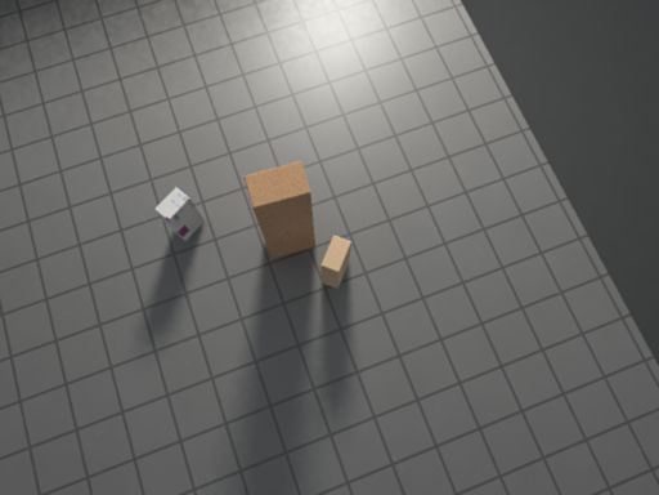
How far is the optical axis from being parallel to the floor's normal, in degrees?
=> 17
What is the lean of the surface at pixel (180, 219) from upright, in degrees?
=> 0
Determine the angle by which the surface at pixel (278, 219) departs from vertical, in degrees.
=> 0
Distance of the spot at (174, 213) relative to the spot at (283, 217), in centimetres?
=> 13.7
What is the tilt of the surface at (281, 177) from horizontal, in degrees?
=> 0
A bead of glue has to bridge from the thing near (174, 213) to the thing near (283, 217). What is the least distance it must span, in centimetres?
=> 7.7
